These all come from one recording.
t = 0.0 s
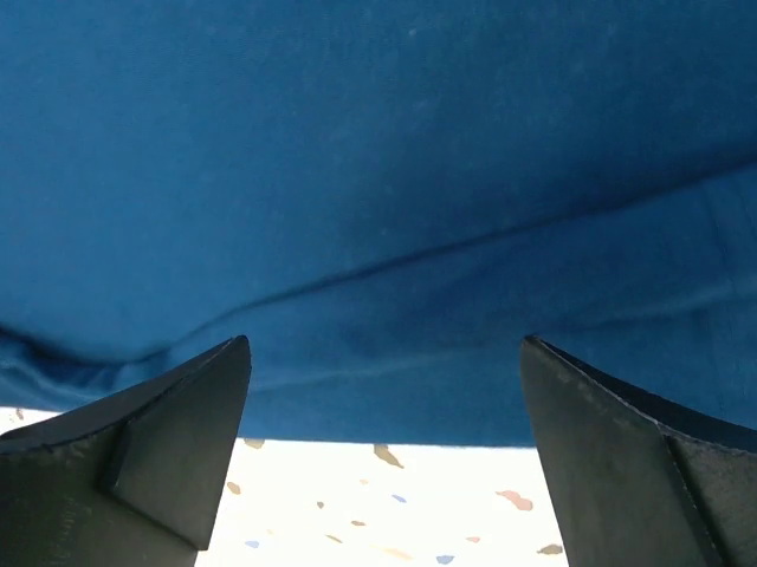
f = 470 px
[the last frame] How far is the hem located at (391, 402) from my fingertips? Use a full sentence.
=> Measured from the fingertips, the hem located at (391, 402) is 6.4 centimeters away.
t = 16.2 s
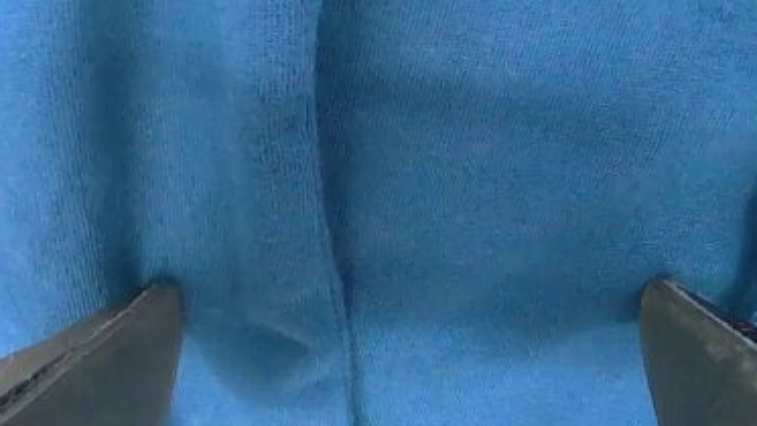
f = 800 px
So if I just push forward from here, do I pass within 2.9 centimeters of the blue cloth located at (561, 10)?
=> No
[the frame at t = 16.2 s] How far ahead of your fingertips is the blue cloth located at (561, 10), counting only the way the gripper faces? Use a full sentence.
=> The gripper's remaining advance to be level with the blue cloth located at (561, 10) is 1.7 centimeters.
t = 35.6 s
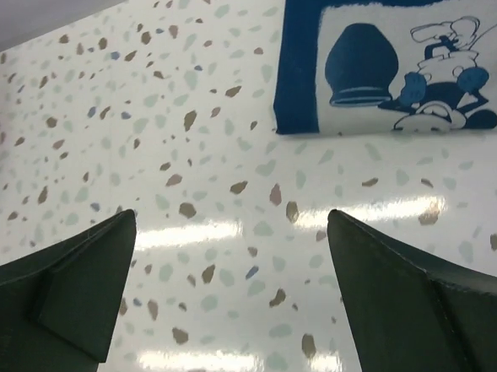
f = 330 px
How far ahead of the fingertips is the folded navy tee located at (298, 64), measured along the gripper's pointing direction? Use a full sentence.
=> The gripper's remaining advance to be level with the folded navy tee located at (298, 64) is 19.2 centimeters.
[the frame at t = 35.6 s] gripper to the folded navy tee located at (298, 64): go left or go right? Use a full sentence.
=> The lateral correction needed for the folded navy tee located at (298, 64) is to the right.
